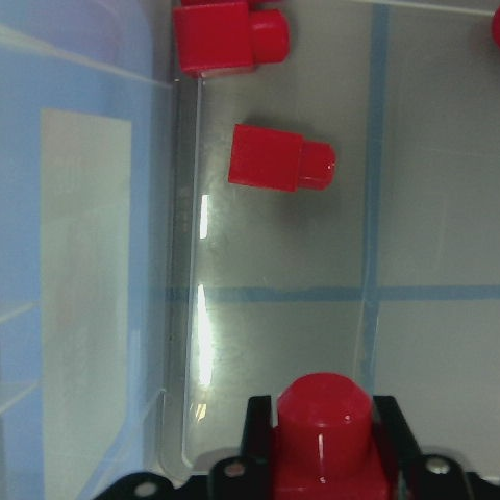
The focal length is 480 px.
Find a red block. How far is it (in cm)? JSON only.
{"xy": [271, 158], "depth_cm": 25.0}
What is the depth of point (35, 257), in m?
0.154
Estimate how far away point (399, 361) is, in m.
0.319
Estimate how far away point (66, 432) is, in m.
0.185
